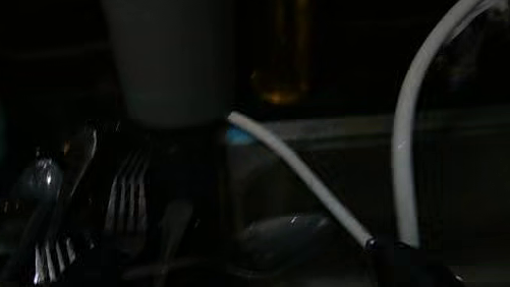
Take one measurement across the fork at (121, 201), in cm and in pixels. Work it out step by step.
Physical span ≈ 2.4 cm
Edges: (108, 200), (145, 205)
Span in the image = sqrt((145 - 108)^2 + (205 - 200)^2) = 37 px
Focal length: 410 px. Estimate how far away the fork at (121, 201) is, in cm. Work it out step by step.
Depth = focal length * physical span / span in the image = 410 * 2.4 / 37 = 26.6 cm
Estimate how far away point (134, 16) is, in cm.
33.3
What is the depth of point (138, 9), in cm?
32.8
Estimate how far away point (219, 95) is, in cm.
38.4
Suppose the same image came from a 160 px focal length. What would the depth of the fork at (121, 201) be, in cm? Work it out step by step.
Depth = focal length * physical span / span in the image = 160 * 2.4 / 37 = 10.4 cm
